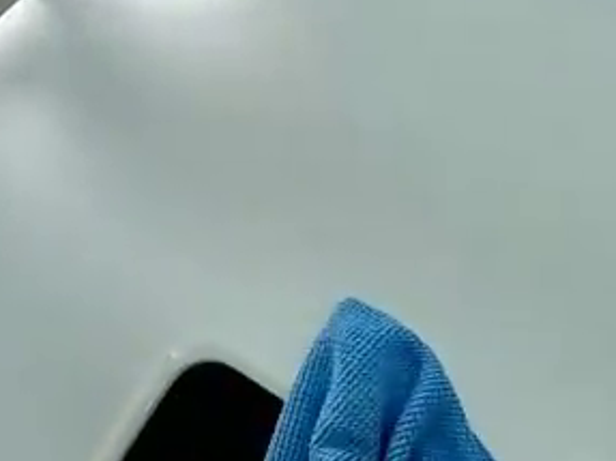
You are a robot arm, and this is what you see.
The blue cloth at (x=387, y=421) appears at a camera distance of 4 inches.
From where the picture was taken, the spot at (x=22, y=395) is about 7 inches away.
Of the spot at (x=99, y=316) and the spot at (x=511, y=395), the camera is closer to the spot at (x=511, y=395).
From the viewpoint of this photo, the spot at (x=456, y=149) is 7 inches away.
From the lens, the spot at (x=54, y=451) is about 6 inches away.
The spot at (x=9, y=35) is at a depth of 17 inches.
